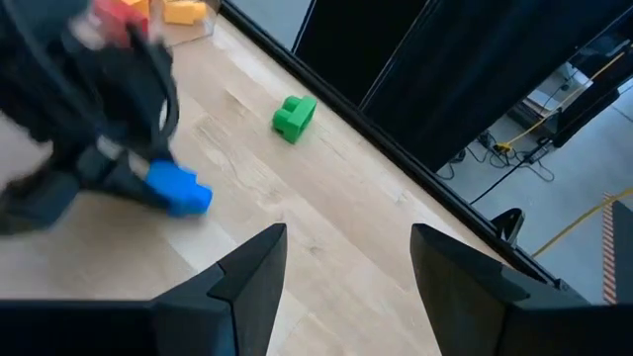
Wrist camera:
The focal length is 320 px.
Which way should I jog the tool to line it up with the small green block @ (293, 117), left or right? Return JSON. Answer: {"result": "left"}
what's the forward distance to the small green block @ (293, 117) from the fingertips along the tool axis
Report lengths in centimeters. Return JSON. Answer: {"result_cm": 30.9}
